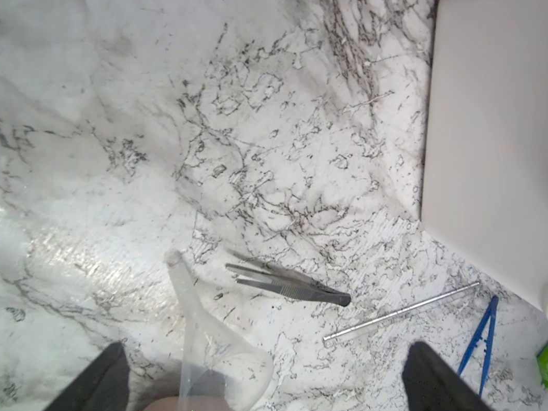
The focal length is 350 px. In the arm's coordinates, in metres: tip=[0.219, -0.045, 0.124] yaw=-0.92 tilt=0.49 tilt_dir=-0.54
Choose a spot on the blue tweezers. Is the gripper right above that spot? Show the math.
Blue tweezers: pixel (493, 305)
Where the gripper would land: (166, 203)
Gap right in the image: about 0.341 m
Gap up in the image: about -0.171 m
Image right, in the arm's axes = (cos(yaw), sin(yaw)) = (cos(-0.92), sin(-0.92)) = (0.606, -0.796)
Image up, in the arm's axes = (-sin(yaw), cos(yaw)) = (0.796, 0.606)
Move = gap right * image right + gap up * image up = 0.341 * (0.606, -0.796) + (-0.171) * (0.796, 0.606) = (0.071, -0.375) m
New position = tip + move = (0.219, -0.045) + (0.071, -0.375) = (0.290, -0.420) m
Distance to move = sqrt(0.071^2 + (-0.375)^2) = 0.382 m
Lined up (within 0.02 m)? 0.382 >= 0.02, so no
